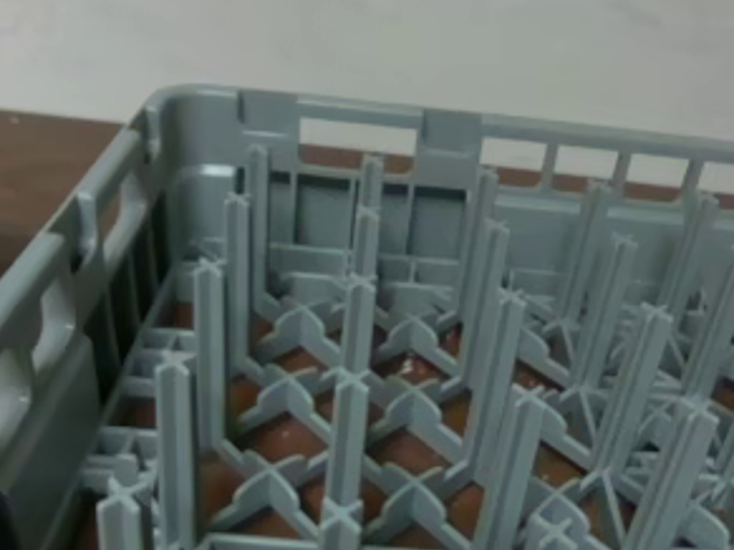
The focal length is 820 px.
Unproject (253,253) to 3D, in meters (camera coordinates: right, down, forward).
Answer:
(-0.054, -0.010, 0.401)

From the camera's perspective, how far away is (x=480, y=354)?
0.369 meters

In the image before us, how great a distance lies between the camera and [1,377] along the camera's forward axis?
10.32 inches

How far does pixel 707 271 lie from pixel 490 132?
0.145 m

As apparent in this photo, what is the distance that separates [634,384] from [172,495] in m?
0.172

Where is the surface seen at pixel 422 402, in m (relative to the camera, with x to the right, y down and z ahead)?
(0.024, 0.054, 0.348)

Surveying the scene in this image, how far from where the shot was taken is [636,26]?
560 millimetres

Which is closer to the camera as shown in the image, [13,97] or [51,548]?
[51,548]

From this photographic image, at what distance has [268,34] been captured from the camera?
582mm

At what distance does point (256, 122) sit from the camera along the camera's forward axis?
0.426 metres

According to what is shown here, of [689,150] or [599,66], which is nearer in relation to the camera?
[689,150]

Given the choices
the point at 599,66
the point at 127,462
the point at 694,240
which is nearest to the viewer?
the point at 127,462

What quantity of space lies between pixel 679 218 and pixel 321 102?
0.668ft

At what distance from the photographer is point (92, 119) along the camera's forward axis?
622mm

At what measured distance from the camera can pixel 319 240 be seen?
0.460m

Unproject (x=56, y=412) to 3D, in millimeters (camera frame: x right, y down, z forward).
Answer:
(-105, 47, 284)

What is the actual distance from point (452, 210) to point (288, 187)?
8.9cm

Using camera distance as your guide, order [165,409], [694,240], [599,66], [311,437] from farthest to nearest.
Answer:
1. [599,66]
2. [694,240]
3. [311,437]
4. [165,409]

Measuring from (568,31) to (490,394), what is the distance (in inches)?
13.78

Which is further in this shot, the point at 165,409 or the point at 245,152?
the point at 245,152

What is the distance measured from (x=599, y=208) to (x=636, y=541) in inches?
7.83

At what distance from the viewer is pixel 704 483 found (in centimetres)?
32.7

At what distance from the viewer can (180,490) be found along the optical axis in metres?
0.267
